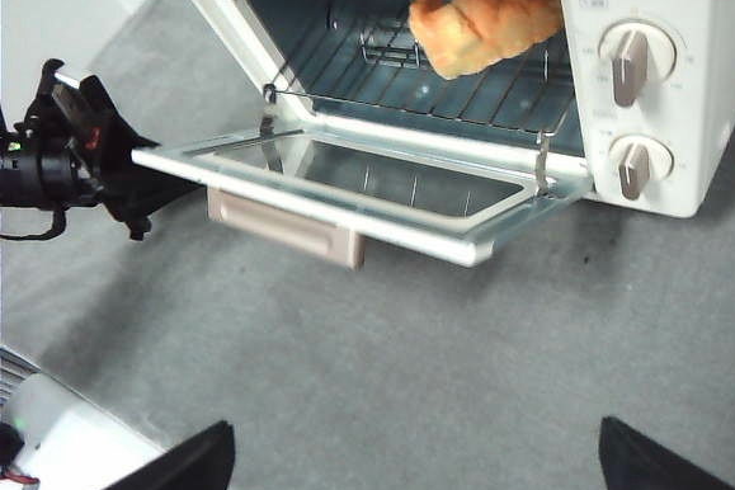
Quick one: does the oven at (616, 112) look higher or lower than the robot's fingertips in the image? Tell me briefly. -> In the image, the oven at (616, 112) appears higher than the robot's fingertips.
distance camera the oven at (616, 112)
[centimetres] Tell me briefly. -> Looks like 31.2 centimeters.
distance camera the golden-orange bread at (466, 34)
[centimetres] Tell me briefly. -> Looks like 33.5 centimeters.
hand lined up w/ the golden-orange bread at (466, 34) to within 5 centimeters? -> no
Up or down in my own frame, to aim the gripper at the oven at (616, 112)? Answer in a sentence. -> Move the gripper up.
